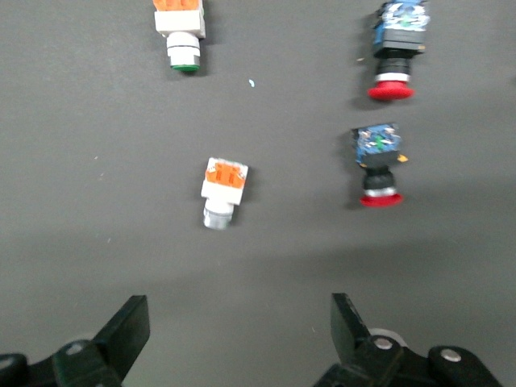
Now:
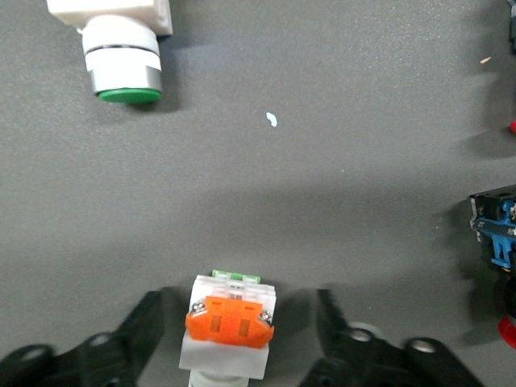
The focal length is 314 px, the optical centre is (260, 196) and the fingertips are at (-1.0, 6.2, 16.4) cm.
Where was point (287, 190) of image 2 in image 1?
[256, 120]
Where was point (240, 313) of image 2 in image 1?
[230, 172]
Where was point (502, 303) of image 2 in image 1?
[363, 185]
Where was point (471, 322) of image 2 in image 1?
[349, 198]
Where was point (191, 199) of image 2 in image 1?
[210, 121]
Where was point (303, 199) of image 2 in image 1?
[264, 125]
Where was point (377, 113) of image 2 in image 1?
[304, 83]
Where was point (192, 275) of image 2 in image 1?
[208, 157]
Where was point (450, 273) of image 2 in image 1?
[339, 170]
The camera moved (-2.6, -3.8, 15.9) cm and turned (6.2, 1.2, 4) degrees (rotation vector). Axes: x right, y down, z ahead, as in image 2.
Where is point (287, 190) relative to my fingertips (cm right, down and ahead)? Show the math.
Same point in image 1: (256, 120)
Lens distortion: small
With the camera's turn undone = (256, 120) rotated by (-6.2, -1.2, -4) degrees = (246, 156)
Disparity in x = 246 - 287 = -41 px
Pixels from centre = 246 - 260 = -14 px
Depth = (focal length · move right - pixels from centre · move ahead) / disparity = (314 · (-2.6) - (-14) · 15.9) / (-41) = (-816.4 - (-222.6)) / (-41) = -593.8 / (-41) = 14.5 cm
Right of the camera = (x - centre x) · depth / focal length = (287 - 260) · 14.5 / 314 = 1.2 cm
Down from the camera = (y - centre y) · depth / focal length = (190 - 196) · 14.5 / 314 = -0.3 cm
Offset = (right, down, depth) - fingertips = (1.2, -0.3, 14.5) - (-1.0, 6.2, 16.4) = (2.2, -6.5, -1.9) cm
If I closed now, would that point be between the fingertips? no
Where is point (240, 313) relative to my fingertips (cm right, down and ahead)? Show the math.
Same point in image 1: (230, 172)
Lens distortion: small
With the camera's turn undone = (230, 172) rotated by (-6.2, -1.2, -4) degrees = (223, 208)
Disparity in y = 208 - 313 = -105 px
Pixels from centre = 208 - 196 = 12 px
Depth = (focal length · move down - pixels from centre · move ahead) / disparity = (314 · (-3.8) - 12 · 15.9) / (-105) = (-1193.2 - 190.8) / (-105) = -1384 / (-105) = 13.2 cm
Right of the camera = (x - centre x) · depth / focal length = (240 - 260) · 13.2 / 314 = -0.8 cm
Down from the camera = (y - centre y) · depth / focal length = (313 - 196) · 13.2 / 314 = 4.9 cm
Offset = (right, down, depth) - fingertips = (-0.8, 4.9, 13.2) - (-1.0, 6.2, 16.4) = (0.2, -1.3, -3.2) cm
If I closed now, would that point be between the fingertips? maybe
